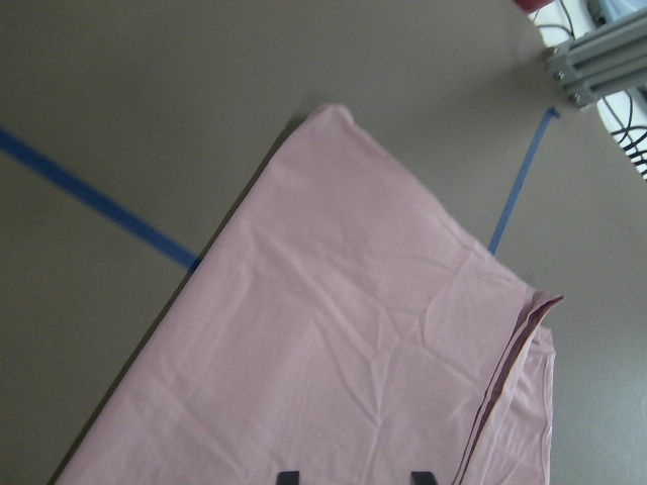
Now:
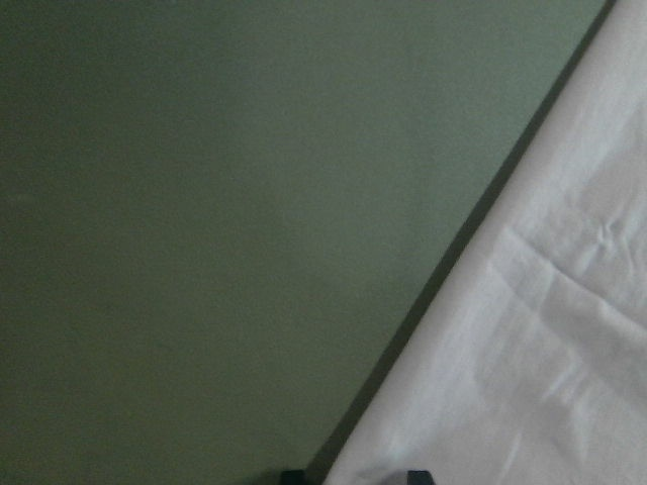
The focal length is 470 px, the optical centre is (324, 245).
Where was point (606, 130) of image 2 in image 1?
[153, 411]
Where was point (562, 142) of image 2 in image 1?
[117, 426]
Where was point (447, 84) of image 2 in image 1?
[18, 397]
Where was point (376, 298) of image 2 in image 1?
out of view
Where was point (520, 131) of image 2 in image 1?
[81, 423]
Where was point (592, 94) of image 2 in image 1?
[143, 386]
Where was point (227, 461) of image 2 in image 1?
out of view
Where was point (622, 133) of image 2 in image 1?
[166, 410]
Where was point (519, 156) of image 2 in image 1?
[80, 441]
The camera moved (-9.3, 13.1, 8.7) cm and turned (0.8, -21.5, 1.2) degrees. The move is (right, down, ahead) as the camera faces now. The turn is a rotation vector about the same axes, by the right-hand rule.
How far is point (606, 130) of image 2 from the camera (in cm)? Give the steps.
Match in image 1: (153, 411)
Lens distortion: small
Corrected for the turn = (153, 411) rotated by (-0.8, 21.5, -1.2) degrees = (339, 410)
Parallax in y = 410 − 130 = 280 px
Pixels from centre = 410 − 245 = 165 px
Depth = (focal length × move down − pixels from centre × move ahead) ÷ parallax = (470 × 13.1 − 165 × 8.7) ÷ 280 = (6157 − 1435.5) ÷ 280 = 4721.5 ÷ 280 = 16.9 cm
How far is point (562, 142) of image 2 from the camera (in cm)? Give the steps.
Match in image 1: (117, 426)
Lens distortion: small
Corrected for the turn = (117, 426) rotated by (-0.8, 21.5, -1.2) degrees = (308, 420)
Parallax in y = 420 − 142 = 278 px
Pixels from centre = 420 − 245 = 175 px
Depth = (focal length × move down − pixels from centre × move ahead) ÷ parallax = (470 × 13.1 − 175 × 8.7) ÷ 278 = (6157 − 1522.5) ÷ 278 = 4634.5 ÷ 278 = 16.7 cm
